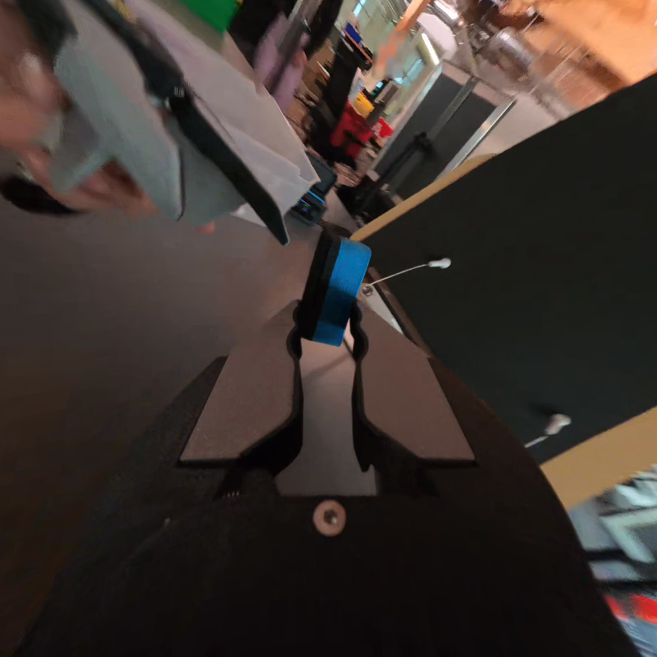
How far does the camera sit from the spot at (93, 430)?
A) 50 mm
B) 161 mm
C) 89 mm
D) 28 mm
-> B) 161 mm
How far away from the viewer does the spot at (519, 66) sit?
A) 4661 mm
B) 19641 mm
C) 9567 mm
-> A) 4661 mm
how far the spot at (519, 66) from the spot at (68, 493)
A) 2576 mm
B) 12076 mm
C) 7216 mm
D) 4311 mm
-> C) 7216 mm
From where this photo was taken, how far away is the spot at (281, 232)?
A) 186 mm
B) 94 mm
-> A) 186 mm
